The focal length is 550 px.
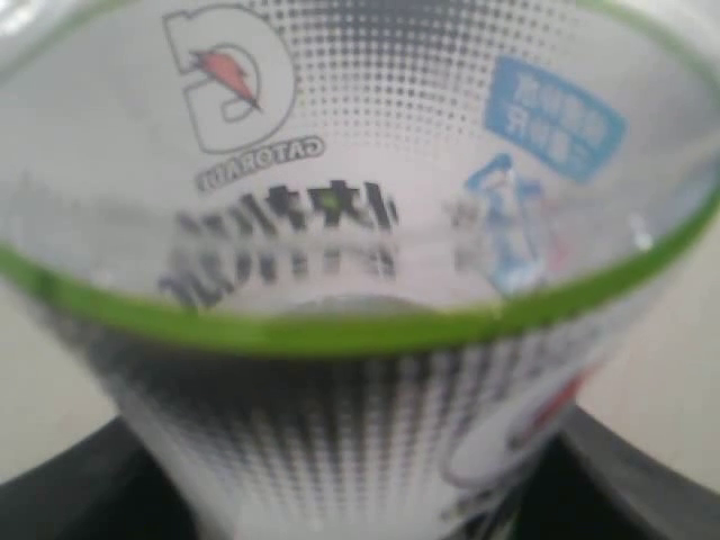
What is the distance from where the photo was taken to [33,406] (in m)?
0.191

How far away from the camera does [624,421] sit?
18.2 cm

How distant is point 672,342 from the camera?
199 millimetres

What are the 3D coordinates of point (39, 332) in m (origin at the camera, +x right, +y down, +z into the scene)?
(-0.120, 0.033, 0.211)

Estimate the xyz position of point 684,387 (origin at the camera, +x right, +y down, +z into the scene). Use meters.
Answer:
(0.110, 0.048, 0.189)

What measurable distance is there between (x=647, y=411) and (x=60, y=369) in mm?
203

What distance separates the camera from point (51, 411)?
0.190 meters

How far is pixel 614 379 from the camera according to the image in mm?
191

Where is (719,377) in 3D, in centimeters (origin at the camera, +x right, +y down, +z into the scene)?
(12.3, 4.5, 19.0)

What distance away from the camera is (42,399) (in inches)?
7.59

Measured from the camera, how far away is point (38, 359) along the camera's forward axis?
20.3cm

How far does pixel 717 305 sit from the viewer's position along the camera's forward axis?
209mm

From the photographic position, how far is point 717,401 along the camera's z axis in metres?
0.185
